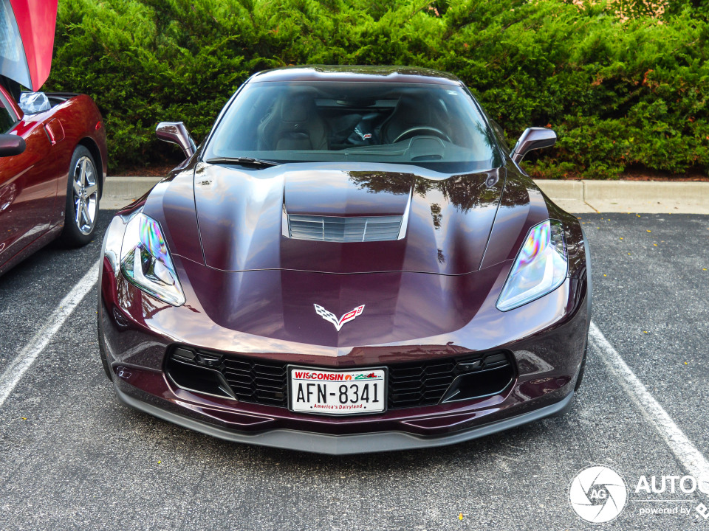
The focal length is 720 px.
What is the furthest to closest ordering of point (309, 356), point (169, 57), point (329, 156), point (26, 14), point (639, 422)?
1. point (169, 57)
2. point (26, 14)
3. point (329, 156)
4. point (639, 422)
5. point (309, 356)

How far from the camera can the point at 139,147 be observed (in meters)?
7.30

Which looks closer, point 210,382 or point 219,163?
point 210,382

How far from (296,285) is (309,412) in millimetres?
459

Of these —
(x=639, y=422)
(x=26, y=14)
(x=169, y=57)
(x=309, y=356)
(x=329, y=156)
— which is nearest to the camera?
(x=309, y=356)

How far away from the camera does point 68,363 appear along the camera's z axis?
3467 millimetres

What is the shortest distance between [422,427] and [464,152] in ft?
5.69

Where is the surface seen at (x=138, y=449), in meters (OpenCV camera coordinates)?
(-0.84, 0.72, 2.76)

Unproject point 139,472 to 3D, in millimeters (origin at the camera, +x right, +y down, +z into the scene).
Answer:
(-795, 765, 2614)

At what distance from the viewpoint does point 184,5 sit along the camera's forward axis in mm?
7058

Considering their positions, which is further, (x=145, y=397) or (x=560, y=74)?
(x=560, y=74)

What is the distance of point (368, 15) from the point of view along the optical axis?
7547mm

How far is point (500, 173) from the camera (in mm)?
3547

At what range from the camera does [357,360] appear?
2.40 metres

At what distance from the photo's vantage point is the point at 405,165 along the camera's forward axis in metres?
3.54

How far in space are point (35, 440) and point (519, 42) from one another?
600 centimetres

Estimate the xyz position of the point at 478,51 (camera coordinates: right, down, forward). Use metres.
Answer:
(1.25, -2.16, 7.28)

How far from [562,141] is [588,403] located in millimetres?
4662

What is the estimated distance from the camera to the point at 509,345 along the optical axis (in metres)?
2.55

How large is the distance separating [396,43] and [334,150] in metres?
3.86

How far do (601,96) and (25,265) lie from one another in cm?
572

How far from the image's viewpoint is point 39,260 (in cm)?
498
